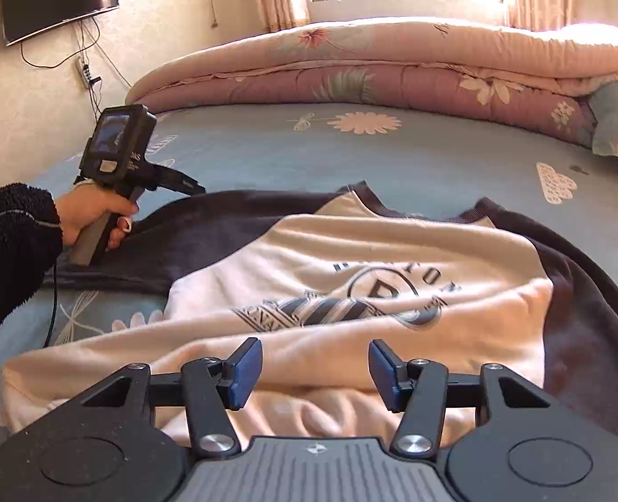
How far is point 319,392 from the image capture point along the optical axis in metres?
0.20

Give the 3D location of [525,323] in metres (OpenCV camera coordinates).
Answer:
(0.175, 0.056, 0.225)

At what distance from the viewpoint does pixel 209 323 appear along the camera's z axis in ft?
0.82

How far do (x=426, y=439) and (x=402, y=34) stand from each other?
2.685 ft

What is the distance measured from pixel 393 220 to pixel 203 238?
22.8 cm

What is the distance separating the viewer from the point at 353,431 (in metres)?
0.18

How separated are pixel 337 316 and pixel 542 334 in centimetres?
17.5

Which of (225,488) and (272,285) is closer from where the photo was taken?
(225,488)

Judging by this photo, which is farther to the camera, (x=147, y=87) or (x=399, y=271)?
(x=147, y=87)

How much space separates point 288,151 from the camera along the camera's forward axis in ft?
1.93

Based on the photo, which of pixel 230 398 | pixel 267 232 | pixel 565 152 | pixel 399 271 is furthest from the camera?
pixel 565 152

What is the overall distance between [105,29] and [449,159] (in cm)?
191.2

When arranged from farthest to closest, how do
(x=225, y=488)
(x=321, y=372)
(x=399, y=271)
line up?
(x=399, y=271), (x=321, y=372), (x=225, y=488)

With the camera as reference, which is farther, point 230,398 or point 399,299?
point 399,299

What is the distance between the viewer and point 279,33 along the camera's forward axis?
81.4 centimetres

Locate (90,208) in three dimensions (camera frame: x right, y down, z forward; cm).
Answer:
(-24.9, -5.2, 31.9)

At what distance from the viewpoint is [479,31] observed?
1.802ft

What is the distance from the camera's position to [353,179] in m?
0.48

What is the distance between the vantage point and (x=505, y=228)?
0.33 meters

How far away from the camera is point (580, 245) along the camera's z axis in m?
0.30

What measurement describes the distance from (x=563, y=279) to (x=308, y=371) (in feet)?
0.85

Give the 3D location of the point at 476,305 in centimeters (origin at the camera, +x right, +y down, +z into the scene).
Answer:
(12.8, 4.0, 23.1)

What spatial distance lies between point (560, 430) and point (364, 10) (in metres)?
2.53
